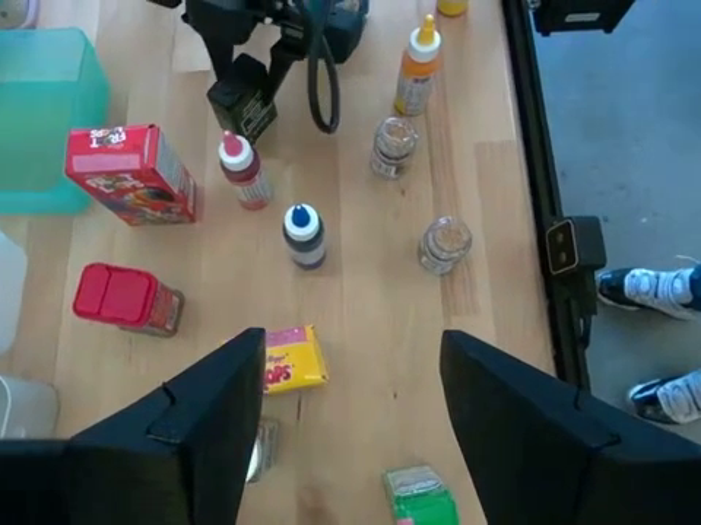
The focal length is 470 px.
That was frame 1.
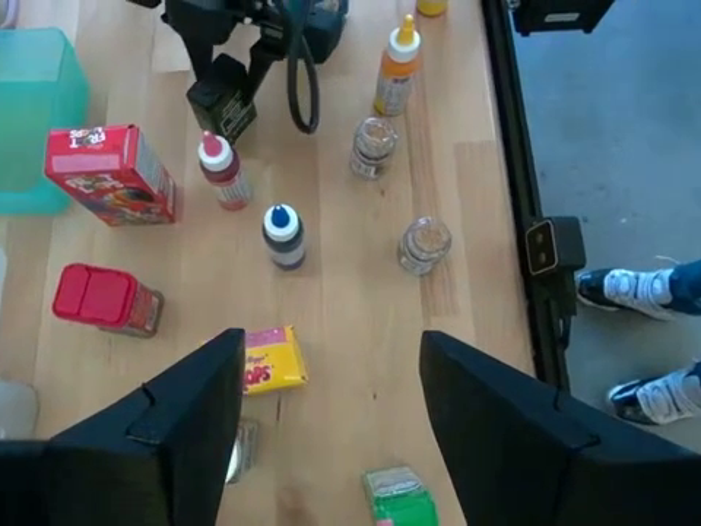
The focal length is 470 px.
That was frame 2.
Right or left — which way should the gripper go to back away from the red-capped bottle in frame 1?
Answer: Right.
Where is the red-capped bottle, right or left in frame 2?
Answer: Left.
